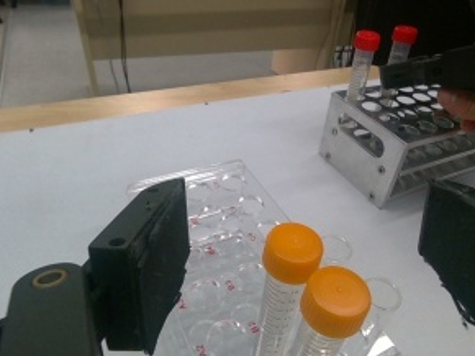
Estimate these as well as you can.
<question>If the robot grabbed at the view's centre and missed the orange cap at 334,301, on which side of the orange cap at 334,301 did that attempt land, right or left?
A. right
B. left</question>
<answer>B.</answer>
<question>Suppose the arm on whichever side of the frame is closer handles the orange cap at 334,301. Is that the left-side arm?
A. no
B. yes</question>
<answer>A.</answer>
<question>Suppose a leash fixed at the camera lets a toy go as far as the red cap at 366,36 at most. Could the toy get to the orange cap at 334,301?
A. no
B. yes</question>
<answer>B.</answer>
<question>Would the red cap at 366,36 need a longer hook than the orange cap at 334,301 to pull it in to the camera?
A. yes
B. no</question>
<answer>A.</answer>
